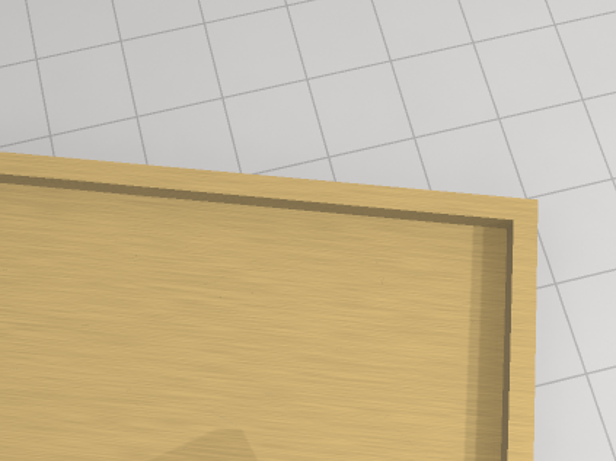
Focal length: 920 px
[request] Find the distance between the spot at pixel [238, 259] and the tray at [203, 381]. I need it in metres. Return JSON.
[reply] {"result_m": 0.038}
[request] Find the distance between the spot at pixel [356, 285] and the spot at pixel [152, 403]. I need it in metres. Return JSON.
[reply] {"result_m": 0.069}
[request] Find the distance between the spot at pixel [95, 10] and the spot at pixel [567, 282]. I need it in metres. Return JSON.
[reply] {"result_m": 0.175}
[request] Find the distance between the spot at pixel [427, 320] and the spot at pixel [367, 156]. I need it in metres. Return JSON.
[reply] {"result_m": 0.056}
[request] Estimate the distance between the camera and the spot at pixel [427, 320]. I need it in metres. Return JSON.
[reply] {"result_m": 0.270}
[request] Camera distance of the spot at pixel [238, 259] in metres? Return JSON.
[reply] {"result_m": 0.274}
